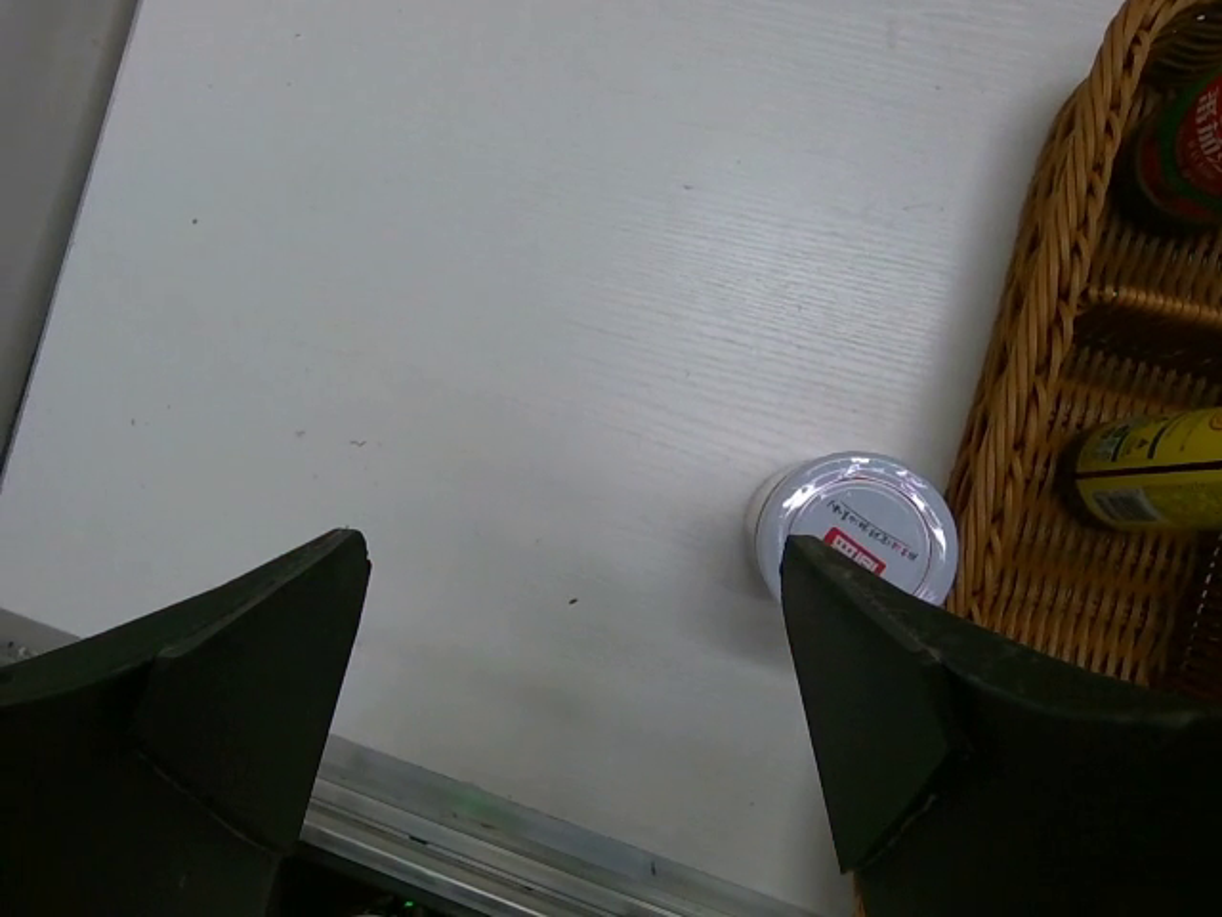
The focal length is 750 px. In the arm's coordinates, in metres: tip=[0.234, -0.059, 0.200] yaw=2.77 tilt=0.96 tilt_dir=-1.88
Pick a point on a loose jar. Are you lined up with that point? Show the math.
Loose jar: at (854, 526)
Where the gripper would land, going straight down: (628, 531)
Offset right in the picture ≈ 0.077 m
Offset up in the picture ≈ 0.003 m
Picture right, in the arm's axes = (cos(yaw), sin(yaw)) = (cos(2.77), sin(2.77)) = (-0.932, 0.363)
Picture up, in the arm's axes = (-sin(yaw), cos(yaw)) = (-0.363, -0.932)
Move = offset right × picture right + offset up × picture up = 0.077 × (-0.932, 0.363) + 0.003 × (-0.363, -0.932) = (-0.073, 0.025) m
Goal = tip + move = (0.234, -0.059) + (-0.073, 0.025) = (0.161, -0.034) m
Length of the move = √((-0.073)² + 0.025²) = 0.077 m
Lined up (within 0.02 m)? 0.077 ≥ 0.02, so no
